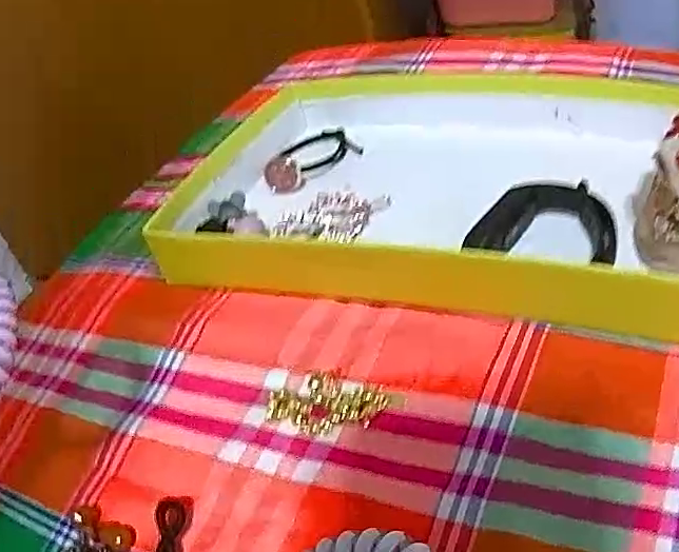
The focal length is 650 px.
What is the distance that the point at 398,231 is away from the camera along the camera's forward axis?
29.2 cm

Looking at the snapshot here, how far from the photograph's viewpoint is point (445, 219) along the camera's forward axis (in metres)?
0.291

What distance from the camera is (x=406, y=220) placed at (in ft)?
0.974

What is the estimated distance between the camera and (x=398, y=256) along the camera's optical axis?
235 millimetres

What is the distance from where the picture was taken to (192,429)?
0.237 m

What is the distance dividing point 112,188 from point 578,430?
1.001 meters

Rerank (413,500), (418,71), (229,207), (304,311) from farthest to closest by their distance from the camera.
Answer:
(418,71) → (229,207) → (304,311) → (413,500)

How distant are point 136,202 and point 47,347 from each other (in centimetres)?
12.1

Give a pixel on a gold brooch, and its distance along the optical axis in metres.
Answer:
[328,400], 0.228 metres

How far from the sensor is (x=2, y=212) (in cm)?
114.1

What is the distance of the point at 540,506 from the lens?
173mm

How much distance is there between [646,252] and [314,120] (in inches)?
8.99

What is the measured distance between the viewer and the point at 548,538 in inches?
6.47

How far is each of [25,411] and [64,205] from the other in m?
0.917

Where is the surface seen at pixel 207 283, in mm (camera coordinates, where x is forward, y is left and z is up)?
(300, 61, -2)

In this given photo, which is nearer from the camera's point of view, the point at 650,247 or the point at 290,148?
the point at 650,247

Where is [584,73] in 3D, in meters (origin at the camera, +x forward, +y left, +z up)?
(0.386, -0.148, 0.139)

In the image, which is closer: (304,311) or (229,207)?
(304,311)
